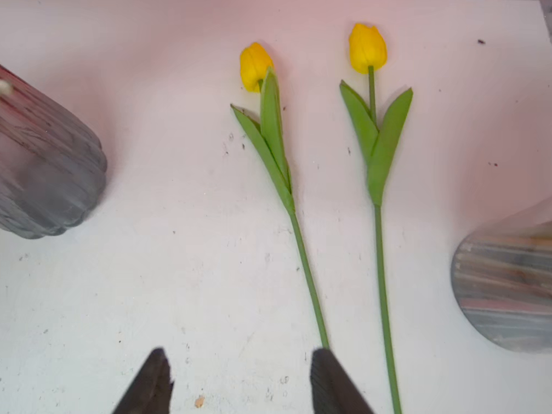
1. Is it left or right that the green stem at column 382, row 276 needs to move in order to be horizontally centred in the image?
left
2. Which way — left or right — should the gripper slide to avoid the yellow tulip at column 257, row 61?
left
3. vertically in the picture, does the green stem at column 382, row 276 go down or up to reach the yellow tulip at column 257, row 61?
up
